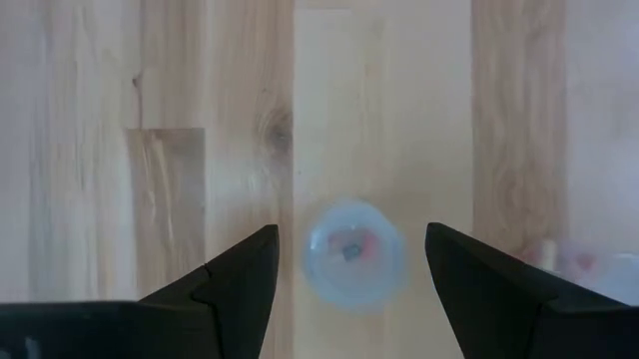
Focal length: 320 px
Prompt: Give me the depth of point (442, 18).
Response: 0.160 meters

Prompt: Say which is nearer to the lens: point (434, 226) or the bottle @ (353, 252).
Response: Point (434, 226)

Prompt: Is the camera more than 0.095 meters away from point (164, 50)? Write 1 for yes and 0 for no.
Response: 1

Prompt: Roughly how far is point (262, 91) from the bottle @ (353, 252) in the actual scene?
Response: 0.091 meters

